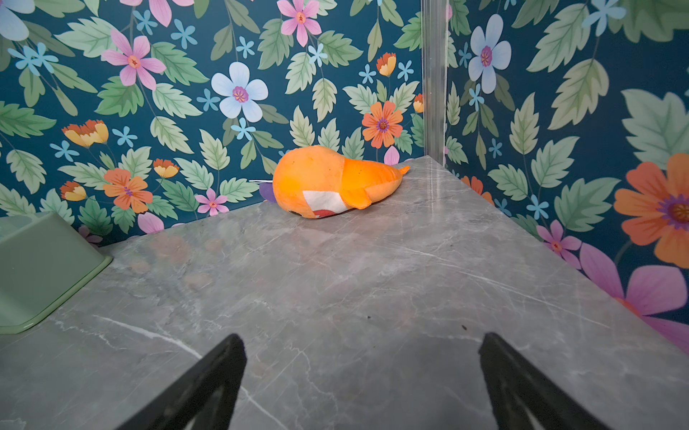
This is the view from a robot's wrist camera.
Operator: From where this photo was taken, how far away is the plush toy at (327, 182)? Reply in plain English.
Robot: The plush toy at (327, 182) is at a depth of 32.5 centimeters.
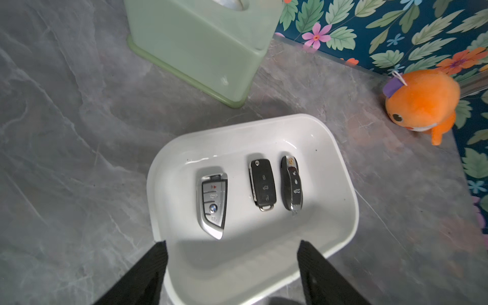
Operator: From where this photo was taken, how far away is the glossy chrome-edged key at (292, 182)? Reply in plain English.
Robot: The glossy chrome-edged key at (292, 182) is at a depth of 25.0 centimeters.
